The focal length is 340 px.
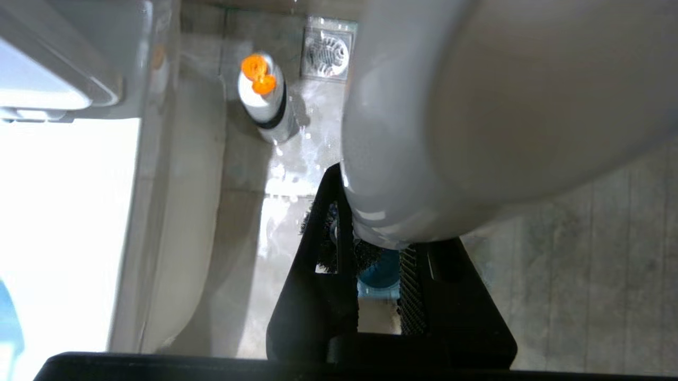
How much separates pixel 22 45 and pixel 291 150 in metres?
0.519

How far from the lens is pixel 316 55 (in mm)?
706

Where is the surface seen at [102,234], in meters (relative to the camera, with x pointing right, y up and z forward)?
(-0.170, -0.033, 0.244)

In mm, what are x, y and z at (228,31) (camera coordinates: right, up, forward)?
(-233, 328, 716)

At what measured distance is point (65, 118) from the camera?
23.8 cm

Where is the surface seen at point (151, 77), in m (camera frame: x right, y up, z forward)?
(-0.148, 0.087, 0.269)

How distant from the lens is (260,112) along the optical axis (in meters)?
0.482

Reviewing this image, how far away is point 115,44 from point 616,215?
892 mm

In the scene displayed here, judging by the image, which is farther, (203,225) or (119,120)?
(203,225)

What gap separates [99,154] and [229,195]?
1.421 feet

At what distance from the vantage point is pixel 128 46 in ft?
0.819

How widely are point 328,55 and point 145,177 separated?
0.515 meters

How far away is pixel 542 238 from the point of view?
0.692 meters

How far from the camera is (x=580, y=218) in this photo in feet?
2.316

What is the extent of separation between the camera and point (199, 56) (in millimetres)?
707

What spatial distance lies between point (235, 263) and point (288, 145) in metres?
0.253

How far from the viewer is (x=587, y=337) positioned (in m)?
0.681

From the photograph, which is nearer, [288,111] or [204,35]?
[288,111]

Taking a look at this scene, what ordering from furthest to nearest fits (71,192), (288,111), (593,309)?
(593,309)
(288,111)
(71,192)

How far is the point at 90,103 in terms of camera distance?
9.10 inches

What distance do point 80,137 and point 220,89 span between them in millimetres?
484

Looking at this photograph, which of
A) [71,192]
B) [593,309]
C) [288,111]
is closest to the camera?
[71,192]

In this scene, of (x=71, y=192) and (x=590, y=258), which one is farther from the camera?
(x=590, y=258)
